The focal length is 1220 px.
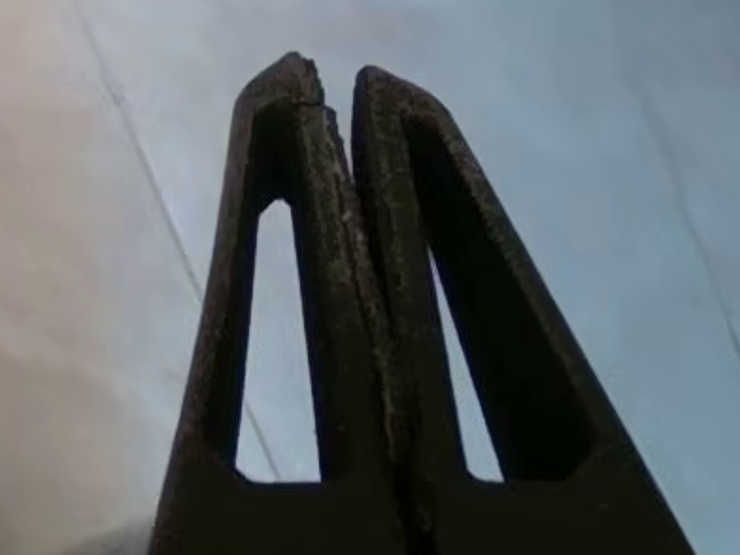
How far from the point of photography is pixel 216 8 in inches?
27.00

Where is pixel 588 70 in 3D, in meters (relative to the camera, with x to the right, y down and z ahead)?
(0.130, -0.126, 0.745)

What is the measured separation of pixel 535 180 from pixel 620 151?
0.056 metres

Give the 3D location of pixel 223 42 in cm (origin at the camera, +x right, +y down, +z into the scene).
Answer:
(-8.5, -13.6, 69.0)

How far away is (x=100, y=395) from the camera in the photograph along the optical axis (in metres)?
0.703

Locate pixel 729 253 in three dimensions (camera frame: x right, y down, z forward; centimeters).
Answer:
(22.0, -1.7, 77.9)

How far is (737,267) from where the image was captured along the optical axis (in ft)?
2.563

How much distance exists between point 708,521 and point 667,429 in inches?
2.66

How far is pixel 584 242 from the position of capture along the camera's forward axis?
0.758 m

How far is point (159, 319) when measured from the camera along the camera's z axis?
705 mm

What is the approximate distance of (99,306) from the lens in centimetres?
69.5

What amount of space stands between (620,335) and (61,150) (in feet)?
1.169

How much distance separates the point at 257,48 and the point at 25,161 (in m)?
0.148

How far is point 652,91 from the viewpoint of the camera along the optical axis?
752 mm

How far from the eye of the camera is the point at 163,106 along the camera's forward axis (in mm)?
687

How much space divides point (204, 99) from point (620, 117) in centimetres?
25.3

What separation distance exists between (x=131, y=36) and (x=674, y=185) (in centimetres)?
34.2

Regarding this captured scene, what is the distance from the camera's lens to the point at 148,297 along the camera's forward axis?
27.60 inches
